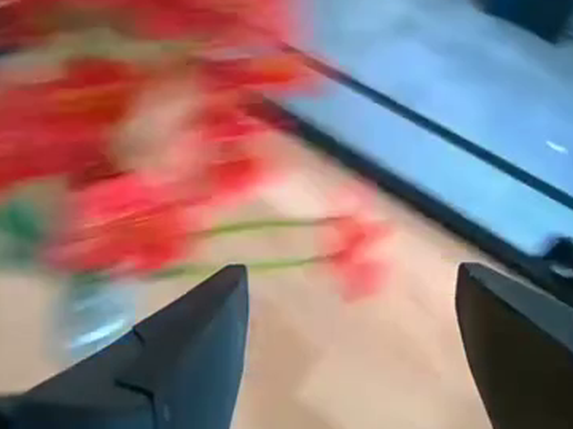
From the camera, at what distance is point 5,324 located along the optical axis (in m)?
0.44

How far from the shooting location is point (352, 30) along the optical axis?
2308mm

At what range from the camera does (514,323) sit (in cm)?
8.6

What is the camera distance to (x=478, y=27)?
8.033 ft

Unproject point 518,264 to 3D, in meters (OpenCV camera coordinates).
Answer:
(0.238, 0.051, 0.524)

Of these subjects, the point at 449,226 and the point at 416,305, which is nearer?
the point at 416,305

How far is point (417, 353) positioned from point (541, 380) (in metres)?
0.40

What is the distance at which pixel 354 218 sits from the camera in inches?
21.53

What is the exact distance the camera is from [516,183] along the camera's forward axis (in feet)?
5.97

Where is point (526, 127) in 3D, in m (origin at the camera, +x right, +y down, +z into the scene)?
(0.945, -0.342, 1.988)

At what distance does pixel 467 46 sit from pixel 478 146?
0.68 m

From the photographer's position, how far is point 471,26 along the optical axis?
2.45m

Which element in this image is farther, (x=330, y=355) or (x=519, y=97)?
(x=519, y=97)

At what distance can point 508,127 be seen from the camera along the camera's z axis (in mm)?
1975

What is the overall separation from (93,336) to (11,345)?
0.06 m

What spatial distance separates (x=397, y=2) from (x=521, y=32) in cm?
62.6

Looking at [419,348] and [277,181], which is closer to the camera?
[419,348]

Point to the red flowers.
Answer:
[77, 104]
